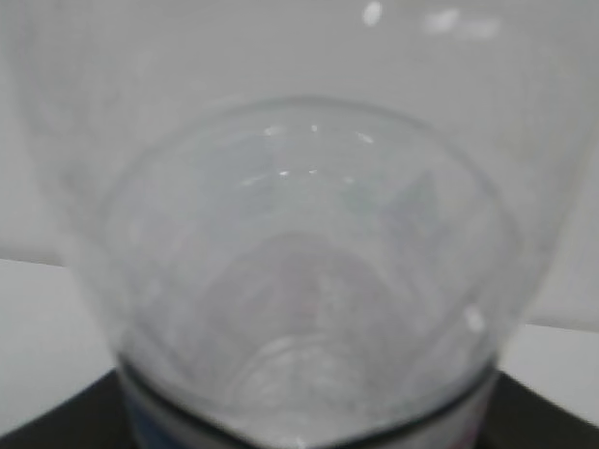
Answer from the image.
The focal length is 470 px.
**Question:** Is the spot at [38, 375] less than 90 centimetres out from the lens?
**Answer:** yes

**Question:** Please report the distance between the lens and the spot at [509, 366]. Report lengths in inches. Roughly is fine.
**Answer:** 16 inches

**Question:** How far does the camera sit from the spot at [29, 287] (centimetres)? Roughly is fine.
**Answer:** 48 centimetres

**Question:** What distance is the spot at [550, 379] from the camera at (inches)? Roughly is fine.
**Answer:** 16 inches

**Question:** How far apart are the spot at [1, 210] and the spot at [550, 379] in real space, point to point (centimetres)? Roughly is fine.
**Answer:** 55 centimetres

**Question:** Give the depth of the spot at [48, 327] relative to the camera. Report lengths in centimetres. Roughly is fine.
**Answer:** 43 centimetres

